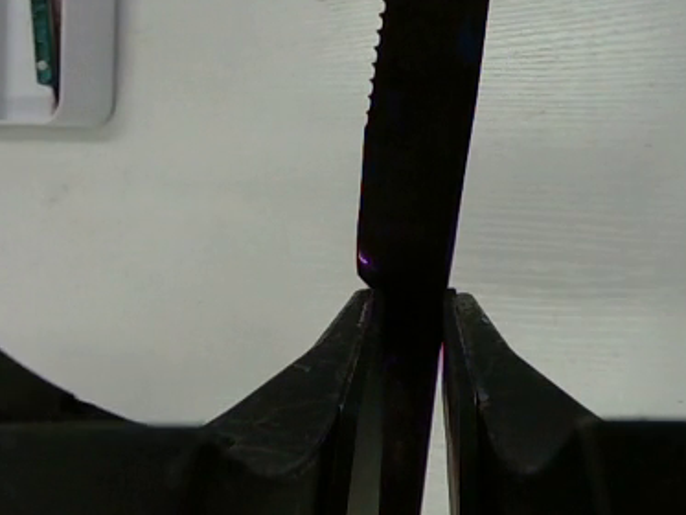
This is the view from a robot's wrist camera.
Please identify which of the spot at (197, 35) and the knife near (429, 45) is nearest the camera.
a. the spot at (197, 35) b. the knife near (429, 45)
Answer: b.
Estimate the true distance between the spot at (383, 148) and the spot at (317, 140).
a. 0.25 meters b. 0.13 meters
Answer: a.
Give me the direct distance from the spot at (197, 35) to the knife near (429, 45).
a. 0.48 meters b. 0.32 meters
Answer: b.
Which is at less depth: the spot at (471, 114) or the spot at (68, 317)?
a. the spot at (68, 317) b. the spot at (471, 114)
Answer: b.
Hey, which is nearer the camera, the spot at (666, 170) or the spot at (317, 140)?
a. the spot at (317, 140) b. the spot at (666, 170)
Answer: b.
